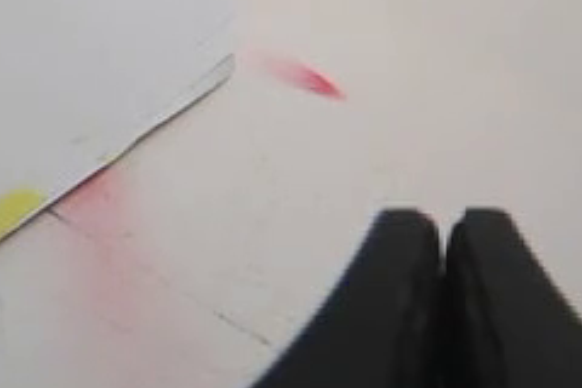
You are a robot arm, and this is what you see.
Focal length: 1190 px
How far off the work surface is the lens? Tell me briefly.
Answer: The camera is at 26 centimetres.
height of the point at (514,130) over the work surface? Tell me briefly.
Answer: Its height is 0 centimetres.
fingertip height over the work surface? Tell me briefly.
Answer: I'd estimate 17 centimetres.
